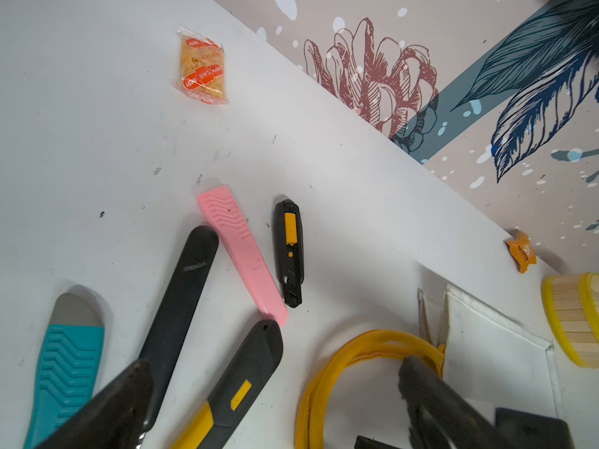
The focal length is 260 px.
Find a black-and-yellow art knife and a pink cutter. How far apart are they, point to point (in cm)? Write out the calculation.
Black-and-yellow art knife: pixel (241, 380), depth: about 20.2 cm
Pink cutter: pixel (241, 246), depth: about 24.9 cm
Offset across the image: about 9.5 cm
Depth offset = 24.9 - 20.2 = 4.7 cm
Distance = sqrt(offset across the image^2 + depth offset^2) = sqrt(9.5^2 + 4.7^2) = 10.6 cm
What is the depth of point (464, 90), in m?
0.402
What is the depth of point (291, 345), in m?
0.253
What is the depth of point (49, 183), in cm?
20.5
